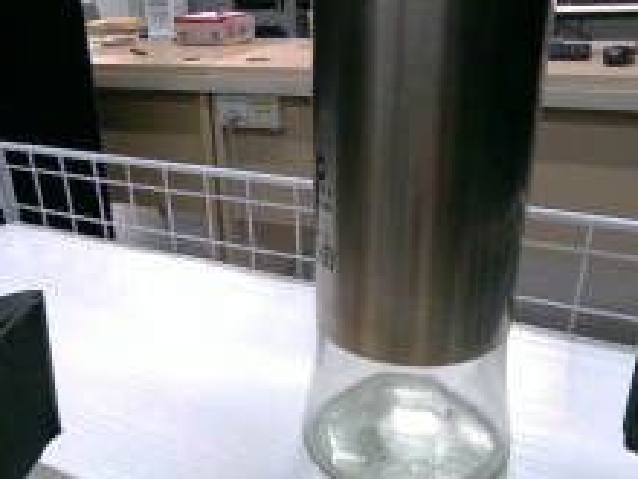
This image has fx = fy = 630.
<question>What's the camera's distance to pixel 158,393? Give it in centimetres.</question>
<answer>22.9</answer>
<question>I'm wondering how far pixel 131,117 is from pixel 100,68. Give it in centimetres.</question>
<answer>15.5</answer>
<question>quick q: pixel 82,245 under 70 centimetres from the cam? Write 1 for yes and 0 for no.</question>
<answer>1</answer>
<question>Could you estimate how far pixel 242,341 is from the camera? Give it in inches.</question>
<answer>10.4</answer>
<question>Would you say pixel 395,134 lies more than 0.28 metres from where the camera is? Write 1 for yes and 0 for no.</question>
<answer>0</answer>
